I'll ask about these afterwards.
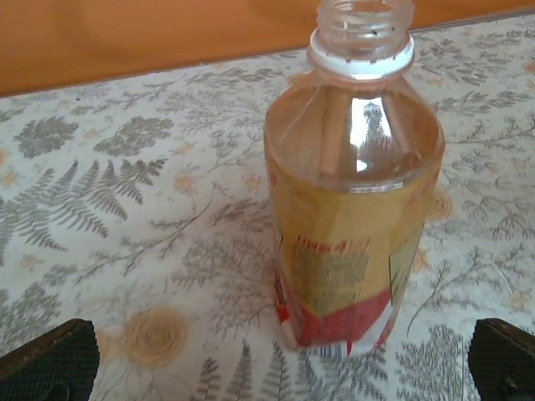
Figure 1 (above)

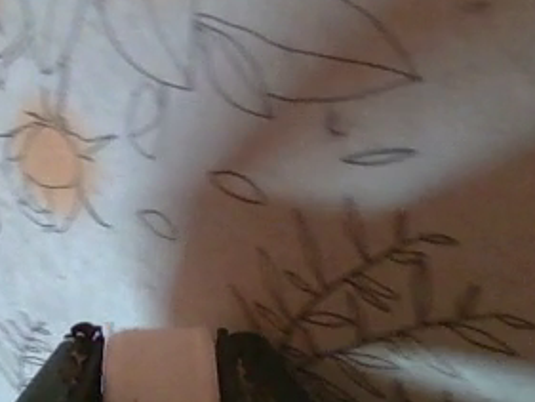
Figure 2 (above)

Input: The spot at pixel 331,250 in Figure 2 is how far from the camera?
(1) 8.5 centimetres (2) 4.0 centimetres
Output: (1)
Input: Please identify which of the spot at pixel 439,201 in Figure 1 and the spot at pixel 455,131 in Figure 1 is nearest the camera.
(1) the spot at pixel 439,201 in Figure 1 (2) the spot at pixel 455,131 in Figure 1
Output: (1)
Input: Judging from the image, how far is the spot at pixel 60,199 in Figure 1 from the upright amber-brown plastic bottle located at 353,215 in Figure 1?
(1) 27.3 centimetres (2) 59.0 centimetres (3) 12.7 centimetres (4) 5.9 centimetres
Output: (1)
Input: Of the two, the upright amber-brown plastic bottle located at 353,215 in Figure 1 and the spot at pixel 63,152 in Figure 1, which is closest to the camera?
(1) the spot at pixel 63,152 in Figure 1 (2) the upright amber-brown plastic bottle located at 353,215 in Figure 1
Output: (2)
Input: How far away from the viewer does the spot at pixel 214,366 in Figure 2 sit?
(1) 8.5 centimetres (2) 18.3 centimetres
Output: (1)
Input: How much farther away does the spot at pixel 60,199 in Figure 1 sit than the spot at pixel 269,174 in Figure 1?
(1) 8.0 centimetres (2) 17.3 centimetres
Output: (2)
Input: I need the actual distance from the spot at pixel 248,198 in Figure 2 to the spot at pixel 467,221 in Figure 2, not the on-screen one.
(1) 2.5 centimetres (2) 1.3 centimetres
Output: (1)
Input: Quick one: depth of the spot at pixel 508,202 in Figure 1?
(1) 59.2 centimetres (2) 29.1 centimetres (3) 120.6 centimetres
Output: (2)
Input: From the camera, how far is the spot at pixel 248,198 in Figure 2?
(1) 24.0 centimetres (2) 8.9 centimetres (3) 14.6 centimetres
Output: (2)
